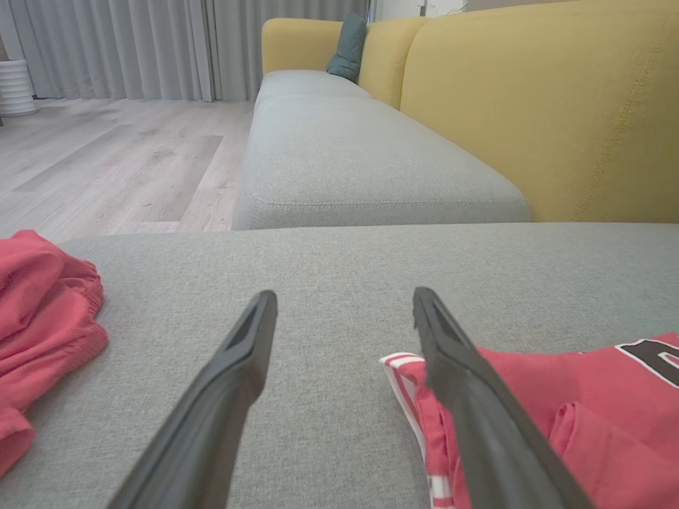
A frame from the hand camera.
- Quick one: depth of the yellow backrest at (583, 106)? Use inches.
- 23.4 inches
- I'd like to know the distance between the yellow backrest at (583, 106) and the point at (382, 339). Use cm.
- 61.4 centimetres
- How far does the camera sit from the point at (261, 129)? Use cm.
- 95.0 centimetres
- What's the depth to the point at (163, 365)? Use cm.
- 22.5 centimetres
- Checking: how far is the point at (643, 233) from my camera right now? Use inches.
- 17.7 inches
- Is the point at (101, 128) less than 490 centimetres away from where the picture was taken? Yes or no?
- yes
